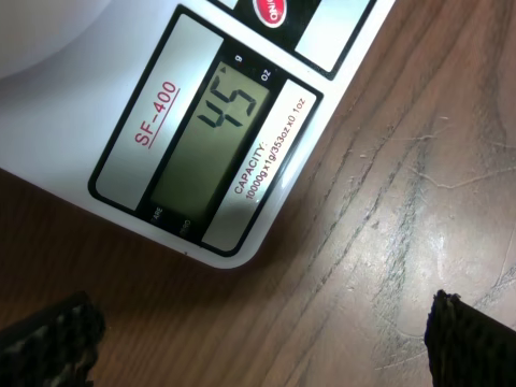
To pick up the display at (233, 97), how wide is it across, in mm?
21 mm
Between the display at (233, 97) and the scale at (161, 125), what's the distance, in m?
0.026 m
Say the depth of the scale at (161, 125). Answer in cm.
11.6 cm
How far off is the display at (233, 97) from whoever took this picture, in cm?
11.9 cm
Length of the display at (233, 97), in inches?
2.1 in
